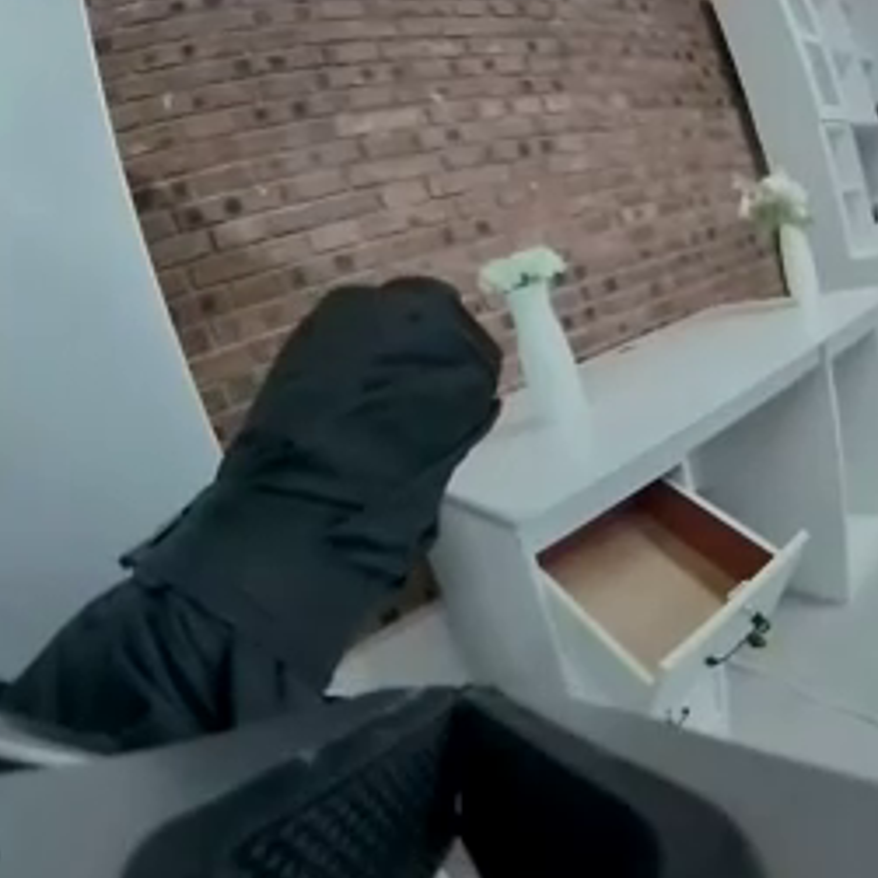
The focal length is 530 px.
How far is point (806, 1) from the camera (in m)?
1.51
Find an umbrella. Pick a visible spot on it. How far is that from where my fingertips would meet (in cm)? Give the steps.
Where the fingertips would meet: at (433, 667), depth ≈ 10.7 cm
Umbrella: at (295, 501), depth ≈ 12.9 cm
Ahead = object depth − fingertip depth = 12.9 − 10.7 = 2.2 cm
Right of the fingertips ≈ -3.6 cm
Down from the fingertips ≈ -3.2 cm
Total distance = √(ahead² + right² + down²) = √(2.2² + (-3.6)² + (-3.2)²) = 5.3 cm
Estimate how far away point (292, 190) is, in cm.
101.6
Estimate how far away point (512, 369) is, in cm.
129.1
